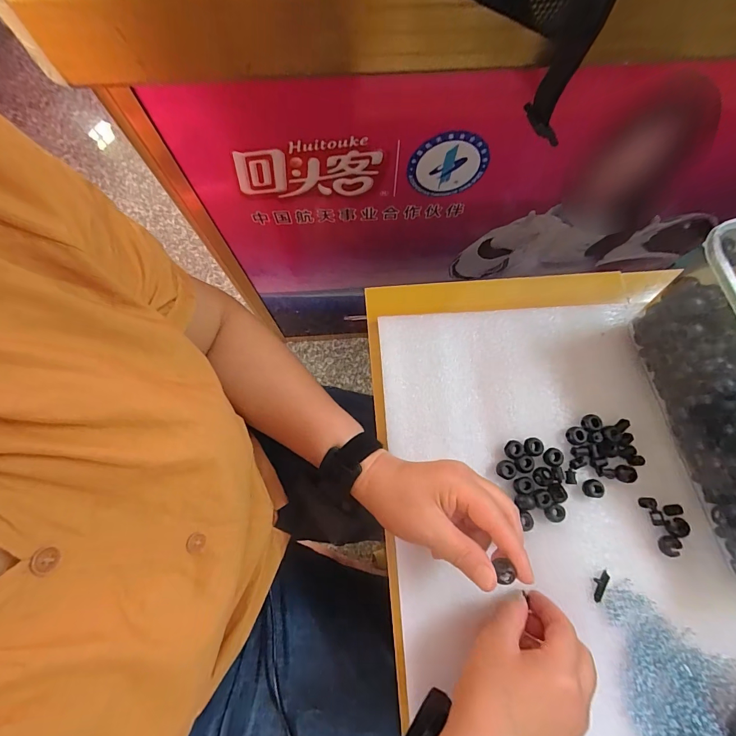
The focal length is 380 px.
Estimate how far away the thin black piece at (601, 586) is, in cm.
34.1
